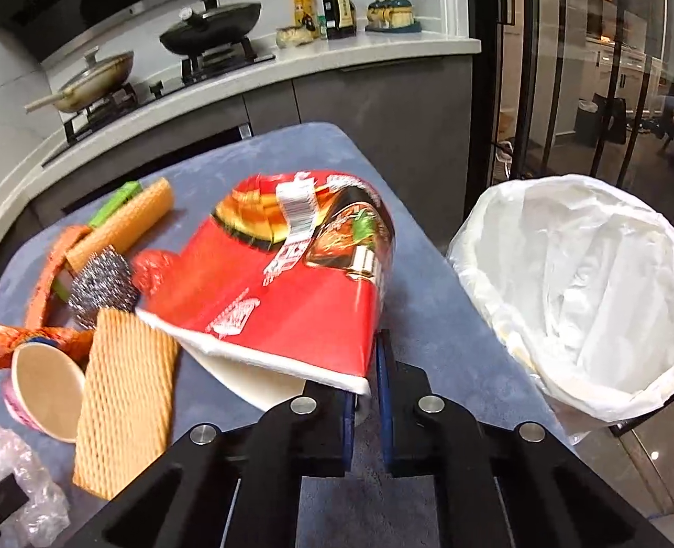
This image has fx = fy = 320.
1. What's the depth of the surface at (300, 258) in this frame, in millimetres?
130 millimetres
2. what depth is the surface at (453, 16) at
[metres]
0.671 metres
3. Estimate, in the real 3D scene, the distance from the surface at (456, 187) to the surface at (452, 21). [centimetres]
56.3 centimetres
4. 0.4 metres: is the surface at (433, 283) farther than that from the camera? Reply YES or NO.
NO
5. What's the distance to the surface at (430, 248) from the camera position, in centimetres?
24.6 centimetres
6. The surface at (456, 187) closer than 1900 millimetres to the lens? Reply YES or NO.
YES
